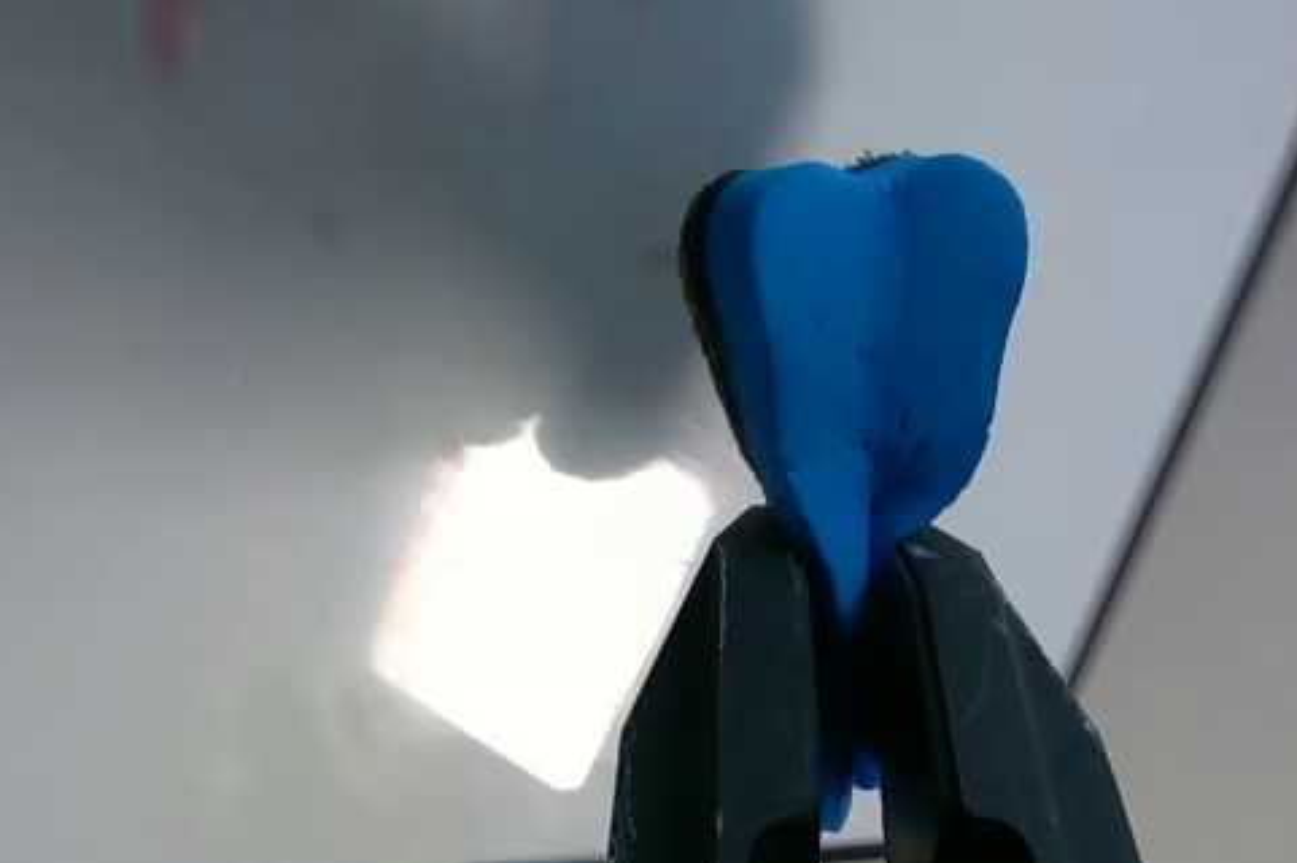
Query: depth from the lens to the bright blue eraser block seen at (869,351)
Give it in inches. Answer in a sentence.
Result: In camera coordinates, the bright blue eraser block seen at (869,351) has a depth of 4.3 in.
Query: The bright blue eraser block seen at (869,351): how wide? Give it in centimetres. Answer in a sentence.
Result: The estimated width of the bright blue eraser block seen at (869,351) is 3.0 cm.
